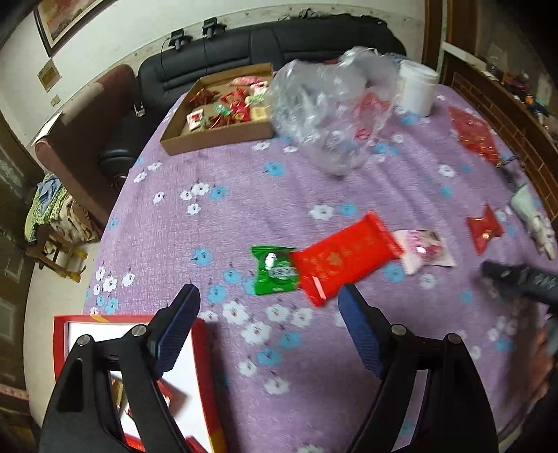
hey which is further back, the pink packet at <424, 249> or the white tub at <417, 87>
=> I'd go with the white tub.
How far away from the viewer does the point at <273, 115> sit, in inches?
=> 10.5in from the camera.
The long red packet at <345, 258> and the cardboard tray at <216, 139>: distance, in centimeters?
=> Estimated: 27.0cm.
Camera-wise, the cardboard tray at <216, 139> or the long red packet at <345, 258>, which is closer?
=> The closer one is the long red packet.
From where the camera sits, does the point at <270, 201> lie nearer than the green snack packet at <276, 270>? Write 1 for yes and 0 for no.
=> 0
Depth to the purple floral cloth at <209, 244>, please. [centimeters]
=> Approximately 24.4cm.
